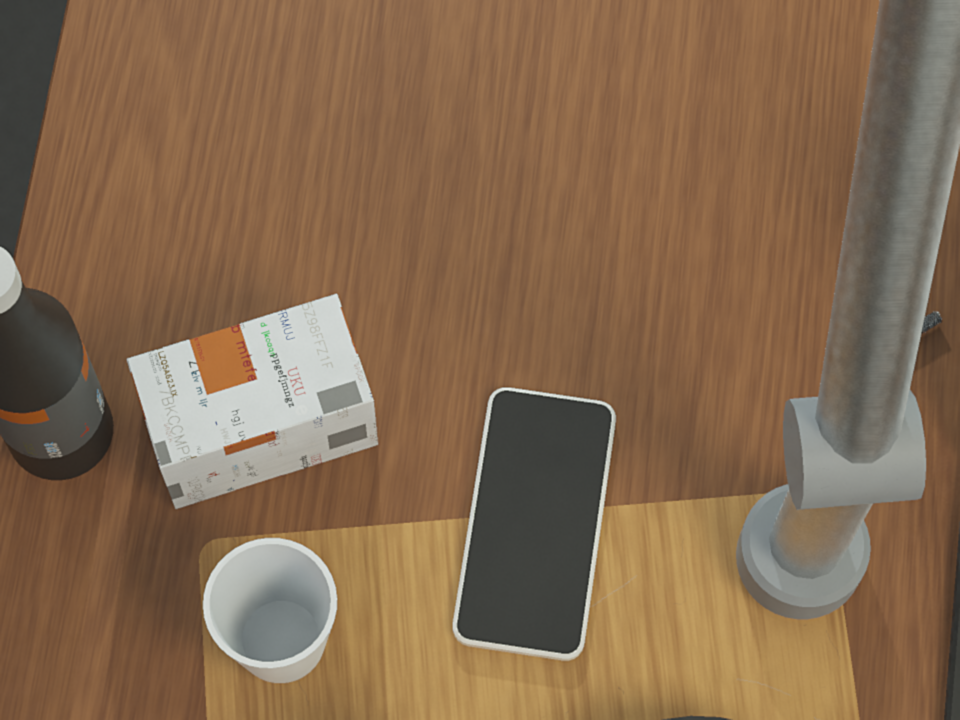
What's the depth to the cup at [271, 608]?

Looks like 4.3 ft.

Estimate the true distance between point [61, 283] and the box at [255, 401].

Roughly 0.6 ft.

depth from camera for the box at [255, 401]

Depth: 4.2 ft.

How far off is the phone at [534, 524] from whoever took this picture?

Its depth is about 4.3 ft.

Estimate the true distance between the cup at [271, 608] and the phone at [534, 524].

About 0.5 ft.

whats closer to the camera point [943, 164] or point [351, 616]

The nearer one is point [943, 164].

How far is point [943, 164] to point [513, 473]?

The distance is about 1.4 ft.

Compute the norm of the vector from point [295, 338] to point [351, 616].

It's about 0.5 ft.

